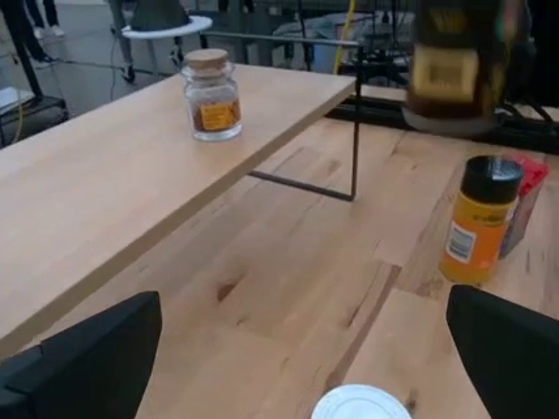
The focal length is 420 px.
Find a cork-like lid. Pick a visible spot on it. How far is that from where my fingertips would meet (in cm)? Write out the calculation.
Where the fingertips would meet: at (305, 313), depth ≈ 11.0 cm
Cork-like lid: at (208, 59), depth ≈ 29.7 cm
Forward = object depth - fingertip depth = 29.7 - 11.0 = 18.7 cm
Right of the fingertips ≈ -5.1 cm
Down from the fingertips ≈ -14.6 cm
Straight-line distance = √(forward² + right² + down²) = √(18.7² + (-5.1)² + (-14.6)²) = 24.3 cm
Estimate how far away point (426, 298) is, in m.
0.380
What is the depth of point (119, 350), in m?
0.086
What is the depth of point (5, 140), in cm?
241.4
